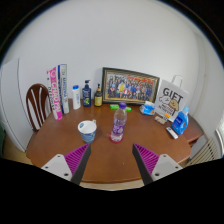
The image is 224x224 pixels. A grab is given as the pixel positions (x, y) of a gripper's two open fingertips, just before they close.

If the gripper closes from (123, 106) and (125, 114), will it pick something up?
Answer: Yes

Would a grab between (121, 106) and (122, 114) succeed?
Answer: Yes

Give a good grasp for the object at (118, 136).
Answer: [[116, 108], [126, 111]]

